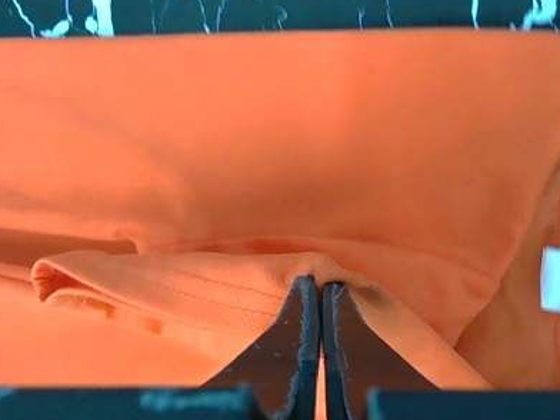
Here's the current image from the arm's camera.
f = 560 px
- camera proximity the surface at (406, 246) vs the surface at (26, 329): surface at (406, 246)
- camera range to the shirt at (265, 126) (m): 0.27
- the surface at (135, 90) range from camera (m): 0.29
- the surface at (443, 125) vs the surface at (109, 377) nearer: surface at (443, 125)
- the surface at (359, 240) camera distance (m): 0.26
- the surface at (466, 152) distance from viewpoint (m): 0.24
